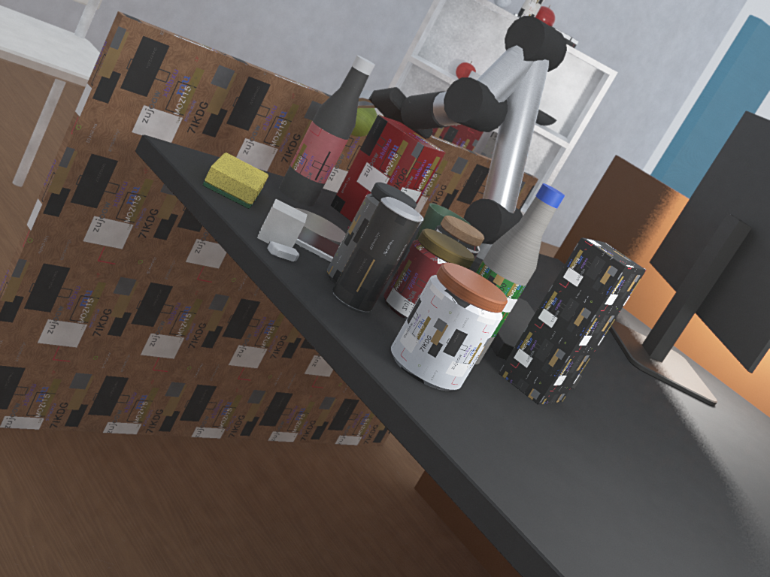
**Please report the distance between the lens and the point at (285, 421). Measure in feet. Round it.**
approximately 7 ft

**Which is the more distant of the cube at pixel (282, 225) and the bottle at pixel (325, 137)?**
the bottle

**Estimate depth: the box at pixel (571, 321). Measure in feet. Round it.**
approximately 4 ft

